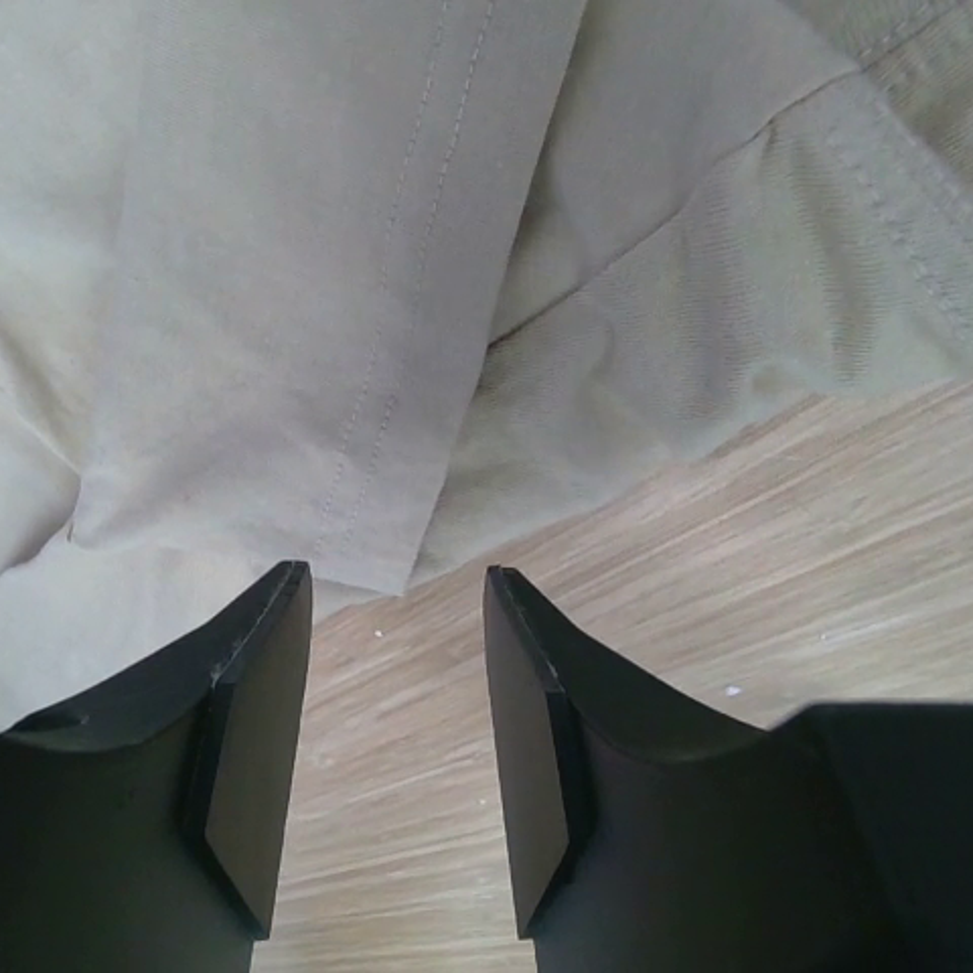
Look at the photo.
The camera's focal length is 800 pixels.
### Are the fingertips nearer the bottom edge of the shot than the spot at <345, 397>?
yes

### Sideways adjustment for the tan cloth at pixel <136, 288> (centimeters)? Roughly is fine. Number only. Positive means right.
-6

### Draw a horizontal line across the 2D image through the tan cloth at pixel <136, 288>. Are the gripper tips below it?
yes

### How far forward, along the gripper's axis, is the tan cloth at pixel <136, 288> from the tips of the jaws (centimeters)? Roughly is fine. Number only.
7

